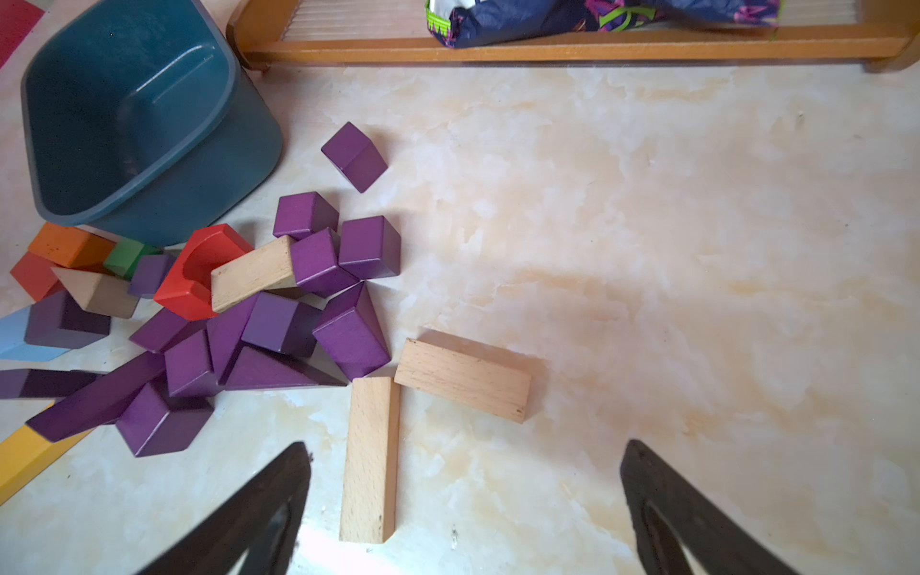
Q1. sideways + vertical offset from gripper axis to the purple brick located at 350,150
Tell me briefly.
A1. Shift it 3.2 inches to the left and 2.4 inches up.

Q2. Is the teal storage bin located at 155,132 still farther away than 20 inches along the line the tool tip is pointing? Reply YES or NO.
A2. NO

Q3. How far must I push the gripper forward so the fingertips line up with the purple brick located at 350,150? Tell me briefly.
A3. Around 7.0 inches forward.

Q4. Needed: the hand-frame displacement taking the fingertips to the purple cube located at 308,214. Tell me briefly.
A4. 4.2 inches to the left, 1.1 inches up and 5.9 inches forward to get there.

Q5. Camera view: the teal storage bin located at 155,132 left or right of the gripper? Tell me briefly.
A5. Left, no doubt.

